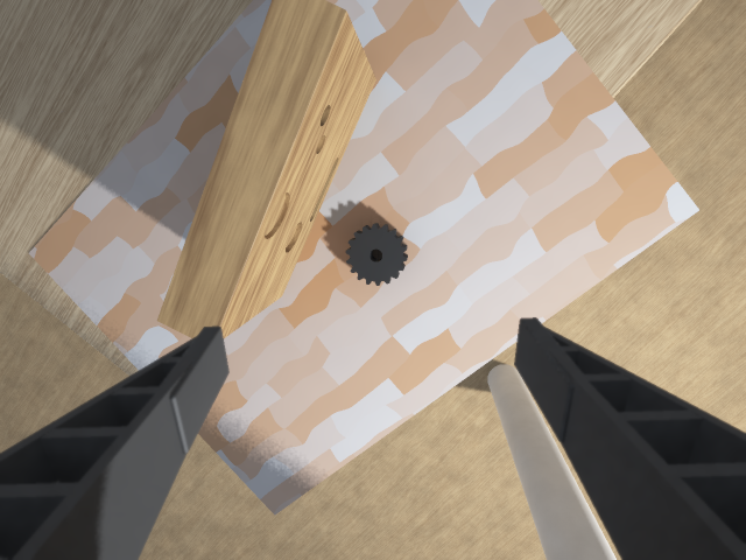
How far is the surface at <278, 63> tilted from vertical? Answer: 90°.
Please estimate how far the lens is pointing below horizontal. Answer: 76°.
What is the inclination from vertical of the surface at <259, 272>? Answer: 0°.
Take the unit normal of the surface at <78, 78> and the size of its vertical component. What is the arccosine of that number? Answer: 0°.
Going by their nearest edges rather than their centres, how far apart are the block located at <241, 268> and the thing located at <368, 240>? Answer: 39mm.
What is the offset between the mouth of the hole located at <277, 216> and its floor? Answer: 3mm.
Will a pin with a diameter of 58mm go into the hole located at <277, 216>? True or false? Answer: False.
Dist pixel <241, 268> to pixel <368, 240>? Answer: 137mm.
